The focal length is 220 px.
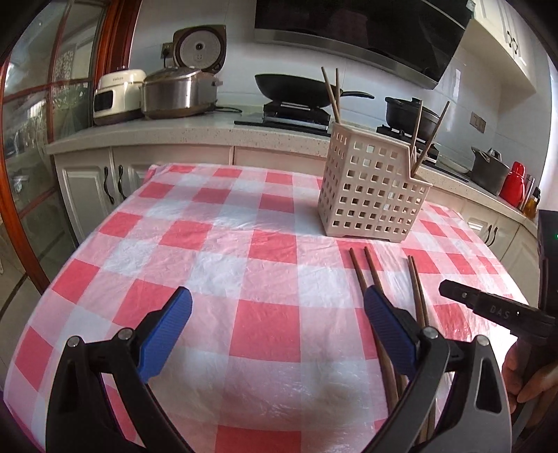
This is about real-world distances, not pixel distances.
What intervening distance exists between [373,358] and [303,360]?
0.207ft

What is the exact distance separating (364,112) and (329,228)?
3.032 feet

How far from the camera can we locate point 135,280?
185 millimetres

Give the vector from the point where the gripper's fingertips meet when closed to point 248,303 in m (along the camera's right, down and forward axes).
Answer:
(-0.027, 0.033, 0.059)

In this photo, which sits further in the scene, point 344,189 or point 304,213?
point 304,213

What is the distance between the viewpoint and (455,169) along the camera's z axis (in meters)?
0.702

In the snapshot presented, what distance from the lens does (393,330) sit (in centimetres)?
7.9

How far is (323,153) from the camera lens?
17.81 inches

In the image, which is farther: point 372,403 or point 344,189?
point 344,189

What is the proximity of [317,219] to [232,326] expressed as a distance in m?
0.217

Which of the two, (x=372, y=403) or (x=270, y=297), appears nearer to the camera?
(x=372, y=403)

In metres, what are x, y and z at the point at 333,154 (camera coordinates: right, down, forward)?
(0.076, -0.103, 0.278)

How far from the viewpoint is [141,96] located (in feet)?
1.780

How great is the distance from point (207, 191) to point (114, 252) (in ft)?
0.661

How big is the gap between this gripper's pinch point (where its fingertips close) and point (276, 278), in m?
0.092

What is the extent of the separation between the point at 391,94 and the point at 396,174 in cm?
95.8

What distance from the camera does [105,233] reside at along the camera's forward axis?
0.762 ft

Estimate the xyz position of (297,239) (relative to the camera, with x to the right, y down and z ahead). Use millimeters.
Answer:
(26, 14, 282)

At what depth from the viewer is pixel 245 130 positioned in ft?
1.417

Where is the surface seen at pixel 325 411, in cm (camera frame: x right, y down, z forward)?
(3.4, 13.1, 11.2)

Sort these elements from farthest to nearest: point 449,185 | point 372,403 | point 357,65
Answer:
point 357,65 → point 449,185 → point 372,403

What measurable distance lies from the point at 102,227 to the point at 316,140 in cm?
44.1

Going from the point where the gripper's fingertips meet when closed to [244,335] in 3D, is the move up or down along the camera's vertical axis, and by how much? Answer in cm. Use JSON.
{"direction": "down", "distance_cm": 5.3}

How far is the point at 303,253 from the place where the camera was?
10.30 inches

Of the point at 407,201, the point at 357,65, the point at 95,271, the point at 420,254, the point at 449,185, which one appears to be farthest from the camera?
the point at 357,65

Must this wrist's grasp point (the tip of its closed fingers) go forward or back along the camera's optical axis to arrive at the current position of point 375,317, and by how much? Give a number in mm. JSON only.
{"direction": "back", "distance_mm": 29}

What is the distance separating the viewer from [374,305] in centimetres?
10.4
